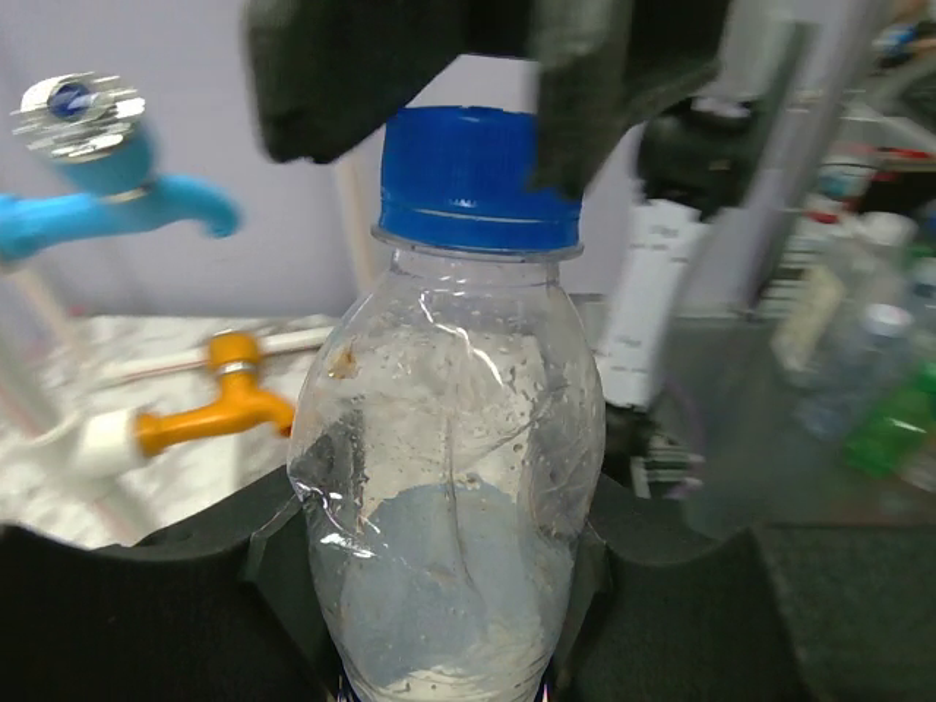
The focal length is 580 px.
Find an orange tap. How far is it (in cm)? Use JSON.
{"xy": [244, 405], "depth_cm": 35.8}
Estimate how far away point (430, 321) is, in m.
0.081
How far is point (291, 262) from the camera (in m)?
0.847
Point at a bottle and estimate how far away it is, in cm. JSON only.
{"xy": [446, 446], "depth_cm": 8.0}
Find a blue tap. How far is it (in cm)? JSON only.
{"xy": [82, 120], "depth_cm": 19.5}
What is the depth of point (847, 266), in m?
0.658
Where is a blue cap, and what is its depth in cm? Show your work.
Position in the image: (457, 171)
Endpoints: (477, 251), (485, 109)
Span in the image = √((485 − 477)² + (251 − 109)²) = 142 px
Actual span ≈ 1.8 cm
Distance = focal length × actual span ÷ span in the image = 580 × 1.8 ÷ 142 = 7.4 cm
